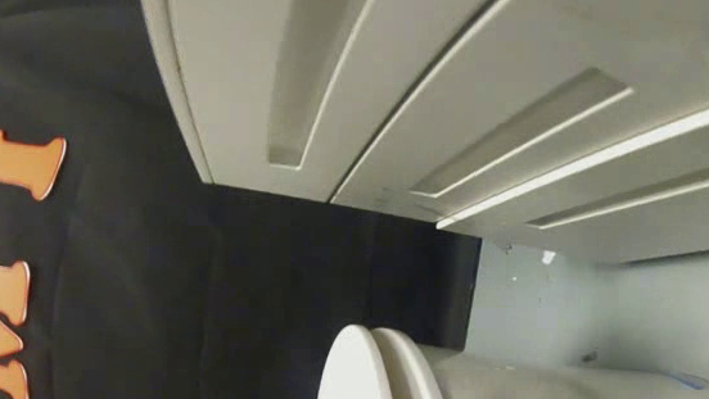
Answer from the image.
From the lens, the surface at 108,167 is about 738 mm away.
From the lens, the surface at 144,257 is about 743 mm away.
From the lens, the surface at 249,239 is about 821 mm away.
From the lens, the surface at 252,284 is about 811 mm away.
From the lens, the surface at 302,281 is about 849 mm away.
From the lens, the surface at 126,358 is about 697 mm away.
